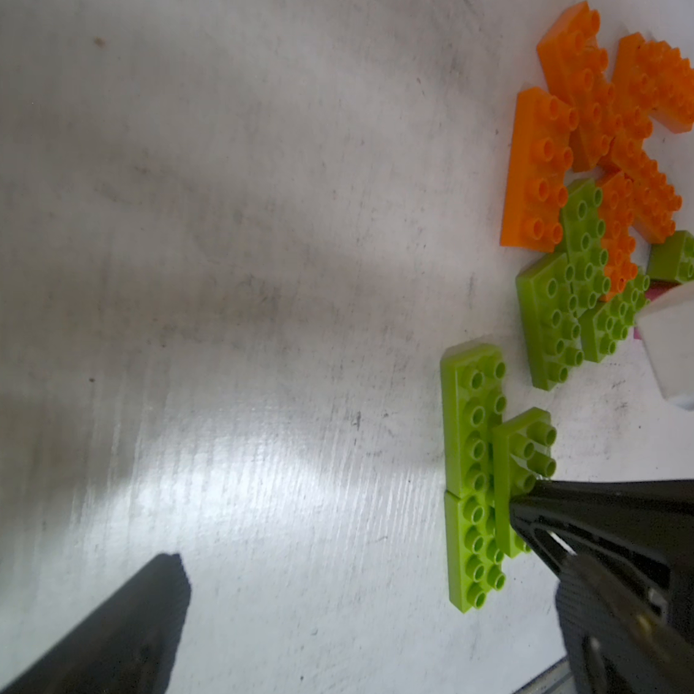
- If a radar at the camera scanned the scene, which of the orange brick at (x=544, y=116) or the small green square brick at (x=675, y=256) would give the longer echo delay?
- The small green square brick
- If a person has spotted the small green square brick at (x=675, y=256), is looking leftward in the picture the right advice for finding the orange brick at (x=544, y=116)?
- Yes
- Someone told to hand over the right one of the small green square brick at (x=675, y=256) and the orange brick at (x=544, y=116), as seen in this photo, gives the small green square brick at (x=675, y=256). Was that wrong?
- No
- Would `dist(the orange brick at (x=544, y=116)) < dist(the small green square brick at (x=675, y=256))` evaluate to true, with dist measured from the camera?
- Yes
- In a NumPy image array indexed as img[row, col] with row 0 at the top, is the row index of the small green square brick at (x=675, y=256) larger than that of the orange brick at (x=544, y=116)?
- Yes
